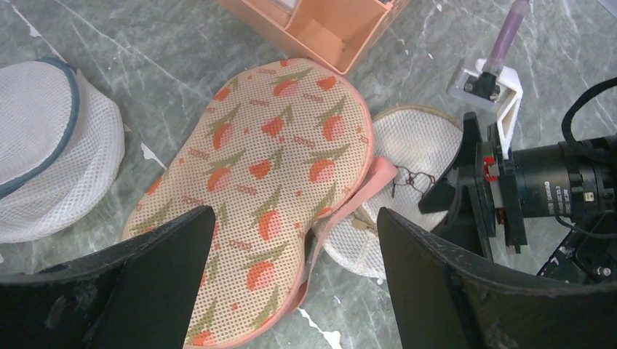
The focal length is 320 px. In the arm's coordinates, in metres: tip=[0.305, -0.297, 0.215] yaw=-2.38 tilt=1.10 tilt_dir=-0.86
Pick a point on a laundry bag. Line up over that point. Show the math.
Laundry bag: at (60, 130)
Spot straight below the gripper: (286, 227)
Gap right in the image ≈ -0.206 m
Gap up in the image ≈ 0.083 m
Image right, in the arm's axes = (cos(yaw), sin(yaw)) = (cos(-2.38), sin(-2.38)) = (-0.724, -0.690)
Image up, in the arm's axes = (-sin(yaw), cos(yaw)) = (0.690, -0.724)
Move = gap right × image right + gap up × image up = -0.206 × (-0.724, -0.690) + 0.083 × (0.690, -0.724) = (0.206, 0.082) m
Goal = tip + move = (0.305, -0.297) + (0.206, 0.082) = (0.511, -0.215) m
Distance to move = √(0.206² + 0.082²) = 0.222 m
Lined up already (within 0.02 m)? 0.222 ≥ 0.02, so no
